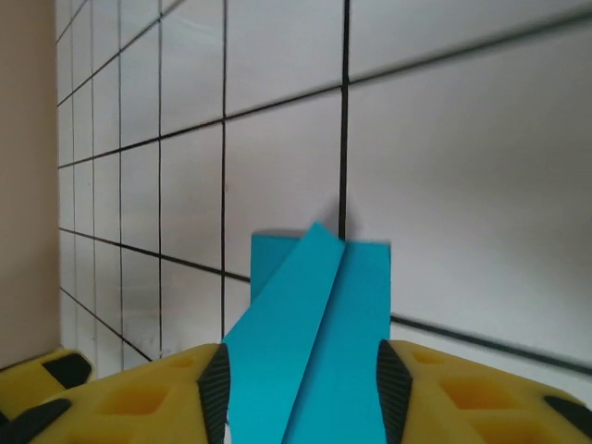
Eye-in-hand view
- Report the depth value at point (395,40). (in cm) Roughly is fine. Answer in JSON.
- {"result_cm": 14}
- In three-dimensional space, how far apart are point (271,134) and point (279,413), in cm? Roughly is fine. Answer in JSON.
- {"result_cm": 15}
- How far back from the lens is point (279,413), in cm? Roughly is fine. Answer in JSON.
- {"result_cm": 19}
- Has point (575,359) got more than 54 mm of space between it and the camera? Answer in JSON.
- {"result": true}
